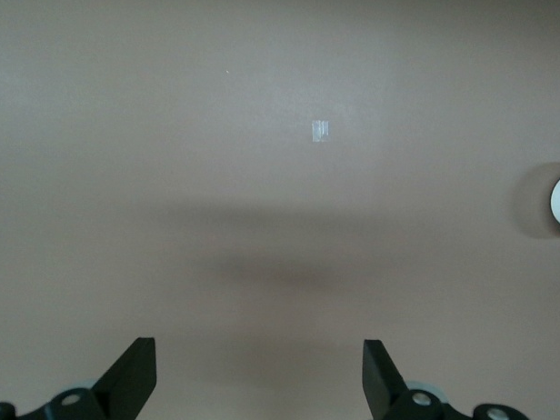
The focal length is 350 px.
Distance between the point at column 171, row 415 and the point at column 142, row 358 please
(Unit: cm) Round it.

60 cm

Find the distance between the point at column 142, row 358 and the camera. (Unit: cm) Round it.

14 cm

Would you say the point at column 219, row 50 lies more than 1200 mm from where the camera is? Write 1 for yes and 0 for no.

0

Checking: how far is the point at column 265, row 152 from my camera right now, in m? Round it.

0.54 m

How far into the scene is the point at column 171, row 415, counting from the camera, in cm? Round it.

63 cm

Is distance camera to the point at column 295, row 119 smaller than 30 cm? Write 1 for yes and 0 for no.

0

